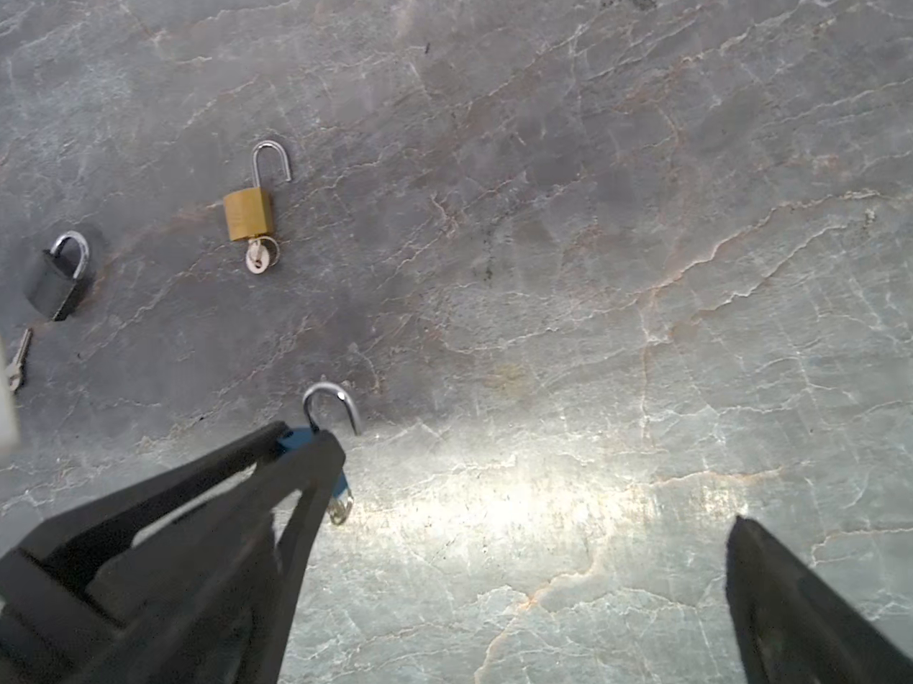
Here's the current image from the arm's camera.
Query: is the key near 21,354 down or up from the brass padlock near 251,225 in the frame
Result: down
Query: In this image, would the brass padlock near 251,225 be right or left of the key?
Result: right
Query: Is the straight-line separation between the black padlock near 55,282 and the gripper's fingertips more than 24 inches? Answer yes or no.
Result: no
Query: Looking at this image, if the gripper moves 3.6 inches forward, will the fingertips stop short of the key? Answer yes or no.
Result: yes
